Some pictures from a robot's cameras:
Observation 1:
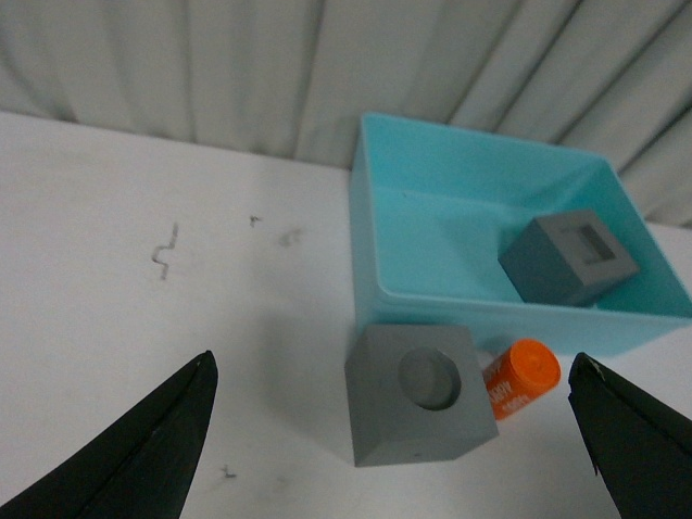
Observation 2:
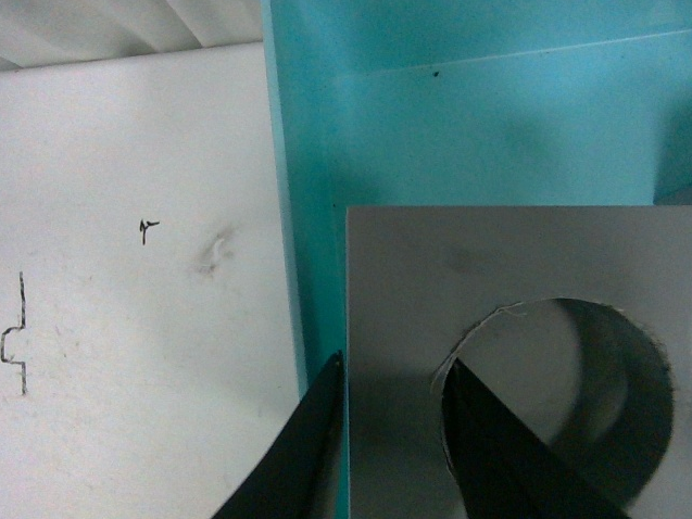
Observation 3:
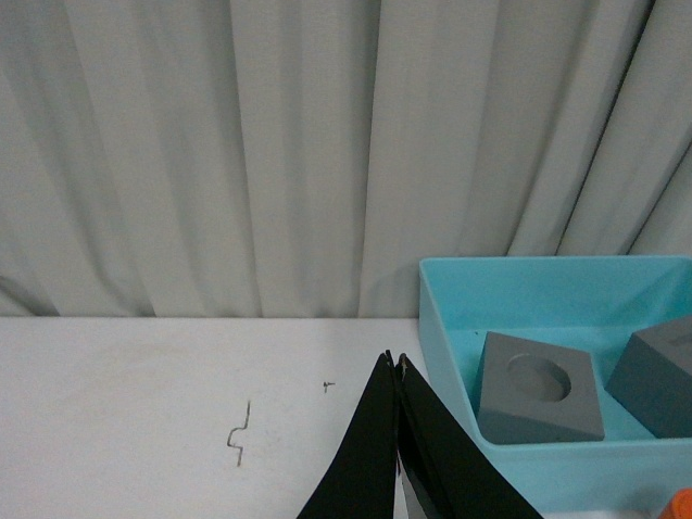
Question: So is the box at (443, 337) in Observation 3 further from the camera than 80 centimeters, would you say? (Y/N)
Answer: N

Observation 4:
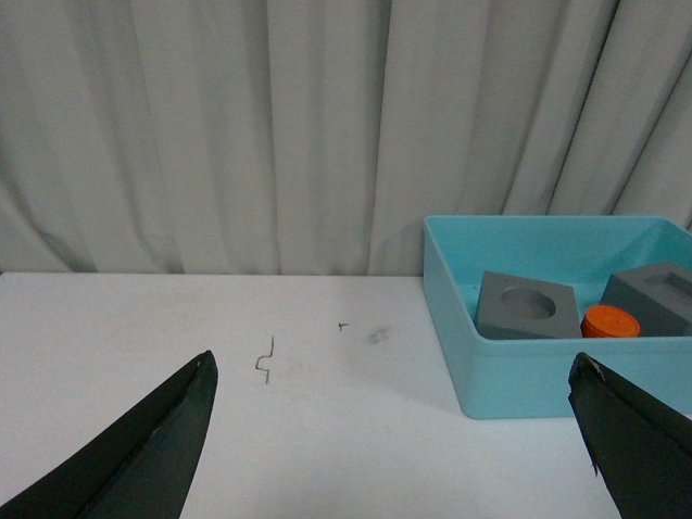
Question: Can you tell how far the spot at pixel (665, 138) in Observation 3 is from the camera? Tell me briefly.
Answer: 41.0 centimeters or so.

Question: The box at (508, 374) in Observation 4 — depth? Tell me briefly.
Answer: Roughly 36.1 centimeters from the viewpoint.

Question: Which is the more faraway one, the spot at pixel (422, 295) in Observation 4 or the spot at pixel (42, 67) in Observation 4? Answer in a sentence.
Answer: The farther one is the spot at pixel (422, 295) in Observation 4.

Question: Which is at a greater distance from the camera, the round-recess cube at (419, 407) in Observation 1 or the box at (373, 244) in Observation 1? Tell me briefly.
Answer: It's the box.

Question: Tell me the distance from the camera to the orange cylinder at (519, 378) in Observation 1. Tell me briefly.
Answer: I'd say 33.8 centimeters.

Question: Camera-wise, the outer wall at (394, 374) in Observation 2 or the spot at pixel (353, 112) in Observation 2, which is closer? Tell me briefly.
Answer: The outer wall at (394, 374) in Observation 2 sits closer.

